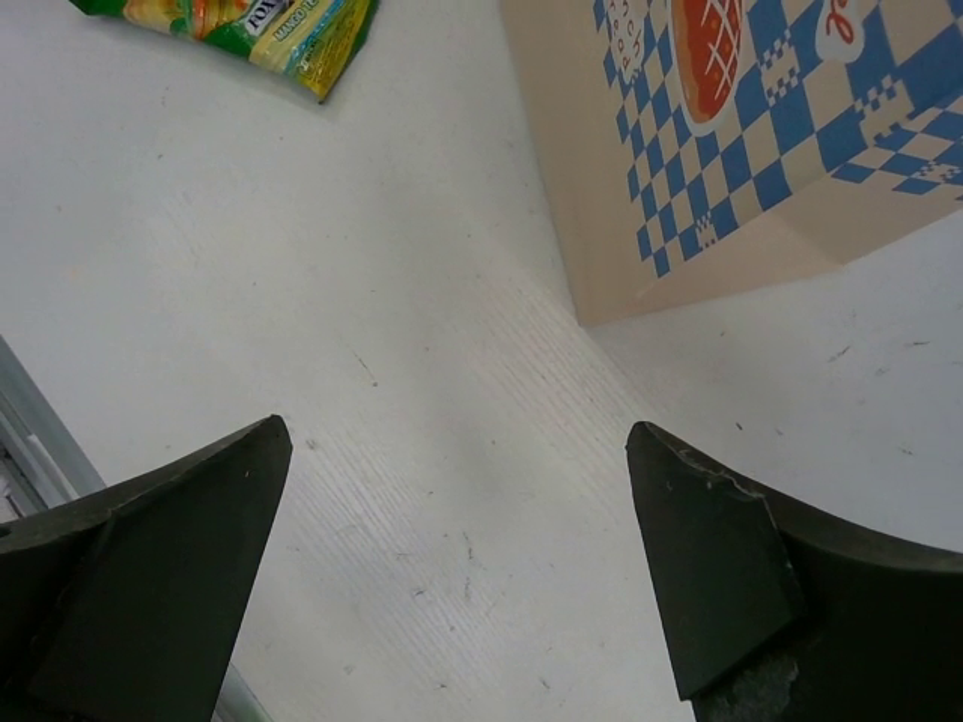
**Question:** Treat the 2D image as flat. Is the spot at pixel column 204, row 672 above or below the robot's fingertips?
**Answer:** Below

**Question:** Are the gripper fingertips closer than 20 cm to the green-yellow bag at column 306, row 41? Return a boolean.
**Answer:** False

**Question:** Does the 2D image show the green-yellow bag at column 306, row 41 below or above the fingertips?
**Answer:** Above

